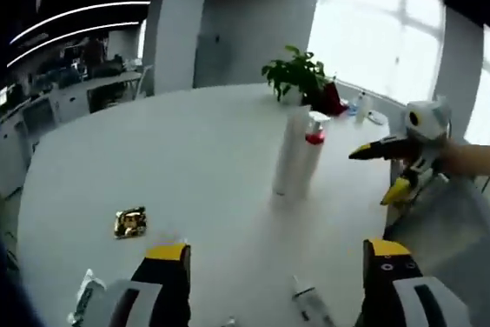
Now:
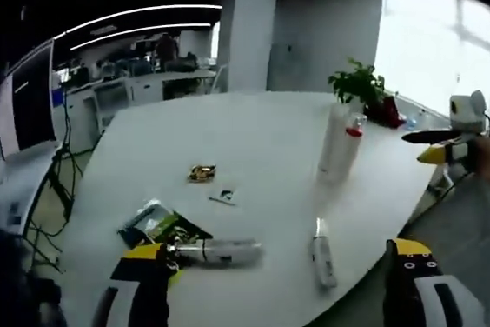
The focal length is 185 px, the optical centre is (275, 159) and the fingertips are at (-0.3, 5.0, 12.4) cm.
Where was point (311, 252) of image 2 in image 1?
[300, 309]
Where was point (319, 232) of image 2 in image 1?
[302, 286]
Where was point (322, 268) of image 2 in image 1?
[322, 326]
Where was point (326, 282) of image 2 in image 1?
out of view
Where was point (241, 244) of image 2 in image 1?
out of view
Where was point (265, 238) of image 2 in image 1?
[237, 308]
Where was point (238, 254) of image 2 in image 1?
out of view
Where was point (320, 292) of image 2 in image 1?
out of view
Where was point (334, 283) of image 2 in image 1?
out of view
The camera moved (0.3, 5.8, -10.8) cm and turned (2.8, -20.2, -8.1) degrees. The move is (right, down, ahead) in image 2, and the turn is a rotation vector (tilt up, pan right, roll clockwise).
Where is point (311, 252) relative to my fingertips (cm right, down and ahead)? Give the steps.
Match in image 1: (300, 309)
Lens distortion: too large to triangulate
Estimated depth ≈ 26.7 cm
Right of the camera ≈ 5.9 cm
Down from the camera ≈ 15.0 cm
Offset = (right, down, depth) − fingertips = (5.9, 15.0, 26.7) − (-0.3, 5.0, 12.4) = (6.2, 10.0, 14.3) cm
Between the fingers? no
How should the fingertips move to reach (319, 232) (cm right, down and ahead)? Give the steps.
Match in image 1: (302, 286)
Lens distortion: too large to triangulate
Estimated depth ≈ 27.1 cm
Right of the camera ≈ 7.0 cm
Down from the camera ≈ 11.6 cm
Offset = (right, down, depth) − fingertips = (7.0, 11.6, 27.1) − (-0.3, 5.0, 12.4) = (7.3, 6.6, 14.7) cm
Between the fingers? no
